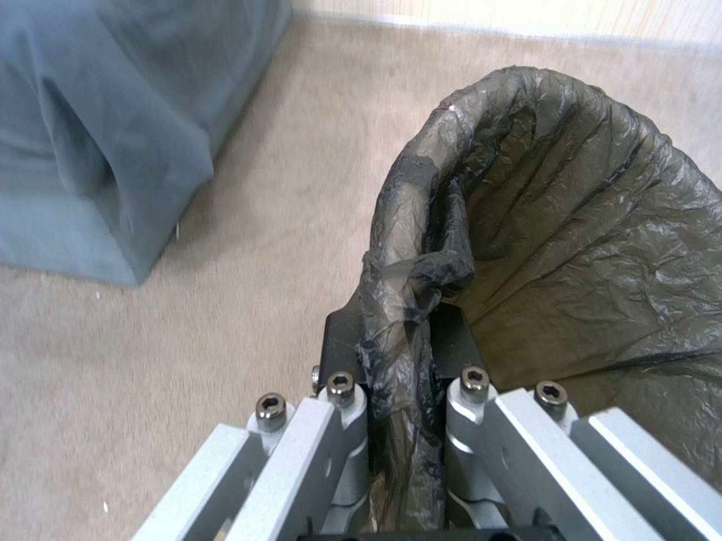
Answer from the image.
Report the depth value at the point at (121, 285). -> 53.6cm
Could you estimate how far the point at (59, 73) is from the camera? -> 31.5cm
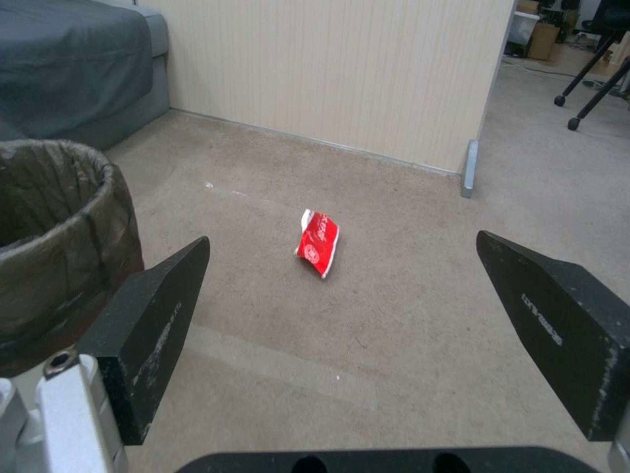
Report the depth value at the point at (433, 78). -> 109.8cm
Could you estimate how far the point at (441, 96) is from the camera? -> 111.6cm
